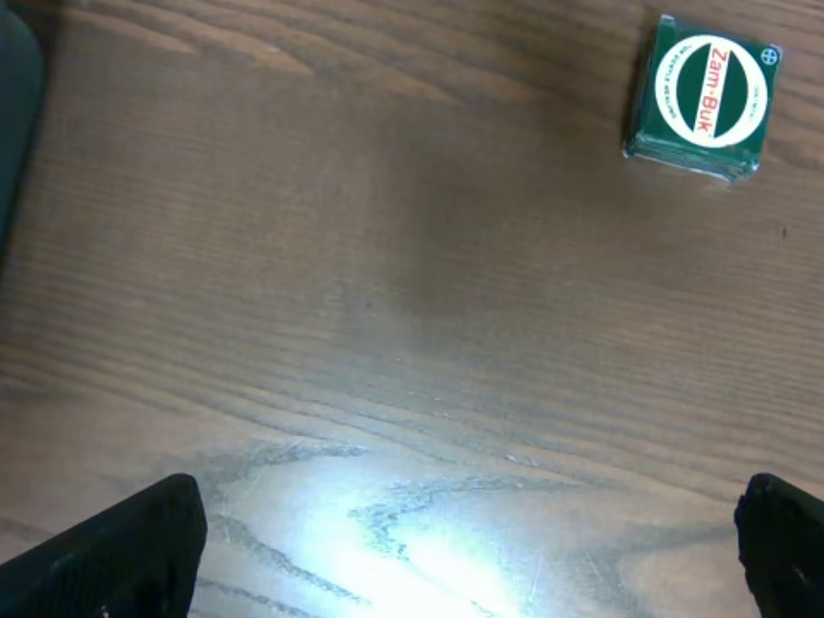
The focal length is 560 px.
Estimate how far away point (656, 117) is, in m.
0.265
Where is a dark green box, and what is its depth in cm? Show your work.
Location: (699, 114)
Opposite edges: (688, 167), (721, 35)
Size in pixels = √((721 - 688)² + (167 - 35)²) = 136 px
Physical size ≈ 6.4 cm
Distance from the camera = focal length × physical size / size in pixels = 560 × 6.4 / 136 = 26.4 cm
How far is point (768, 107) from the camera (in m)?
0.268
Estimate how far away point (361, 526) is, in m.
0.274
